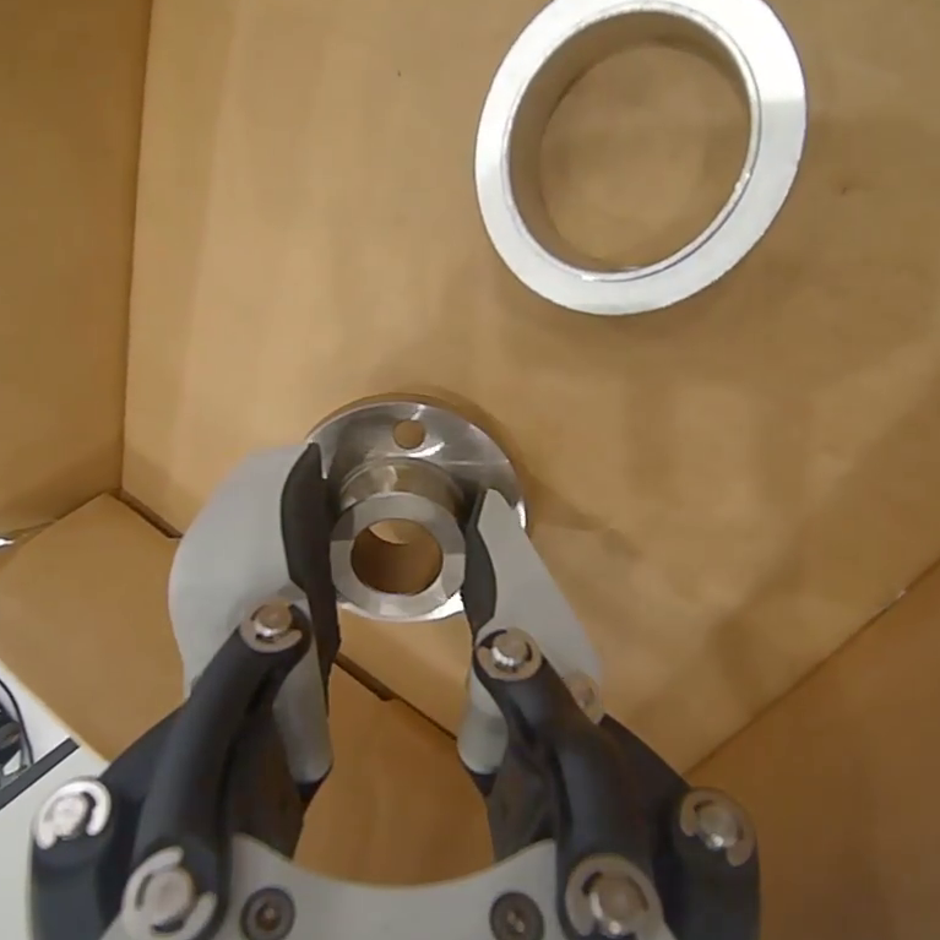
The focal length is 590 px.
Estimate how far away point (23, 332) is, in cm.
16.1
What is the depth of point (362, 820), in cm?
15.4
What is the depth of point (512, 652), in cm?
8.6
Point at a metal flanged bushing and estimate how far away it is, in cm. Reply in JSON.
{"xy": [614, 9], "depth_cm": 8.3}
